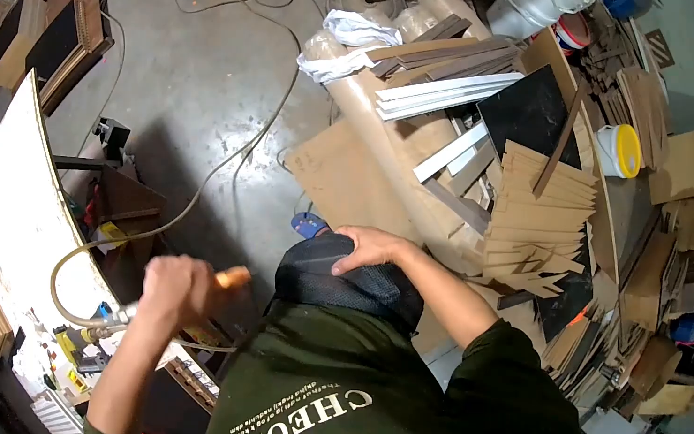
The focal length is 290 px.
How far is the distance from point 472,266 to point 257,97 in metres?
1.148

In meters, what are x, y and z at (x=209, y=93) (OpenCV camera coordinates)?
(-0.640, -0.566, 1.148)

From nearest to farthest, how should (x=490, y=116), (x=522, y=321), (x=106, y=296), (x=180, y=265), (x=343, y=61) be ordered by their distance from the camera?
(x=180, y=265) < (x=106, y=296) < (x=490, y=116) < (x=343, y=61) < (x=522, y=321)

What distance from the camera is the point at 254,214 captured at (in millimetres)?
1248

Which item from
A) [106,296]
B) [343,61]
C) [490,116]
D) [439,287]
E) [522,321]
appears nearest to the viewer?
[439,287]

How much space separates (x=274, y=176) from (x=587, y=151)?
4.471 ft

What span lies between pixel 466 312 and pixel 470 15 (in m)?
1.278

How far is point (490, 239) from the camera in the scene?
2.922 feet

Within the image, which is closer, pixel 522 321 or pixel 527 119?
pixel 527 119

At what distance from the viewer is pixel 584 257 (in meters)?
0.993

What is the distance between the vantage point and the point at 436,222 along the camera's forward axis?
1012 millimetres

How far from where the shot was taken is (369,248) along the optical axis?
438mm

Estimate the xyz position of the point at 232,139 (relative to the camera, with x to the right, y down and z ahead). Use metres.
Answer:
(-0.514, -0.344, 1.194)

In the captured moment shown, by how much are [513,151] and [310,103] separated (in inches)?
33.74

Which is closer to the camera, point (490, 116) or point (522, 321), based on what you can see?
point (490, 116)

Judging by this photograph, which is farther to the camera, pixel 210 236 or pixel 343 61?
pixel 210 236

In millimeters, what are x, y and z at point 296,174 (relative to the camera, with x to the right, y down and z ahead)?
(-207, -176, 1173)

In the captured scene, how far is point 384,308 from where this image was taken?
1.400 feet

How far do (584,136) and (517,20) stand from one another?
672 mm

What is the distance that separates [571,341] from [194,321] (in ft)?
7.290

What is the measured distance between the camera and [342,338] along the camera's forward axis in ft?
1.116

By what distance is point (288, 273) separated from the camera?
1.477 ft

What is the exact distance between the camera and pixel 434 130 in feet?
3.030
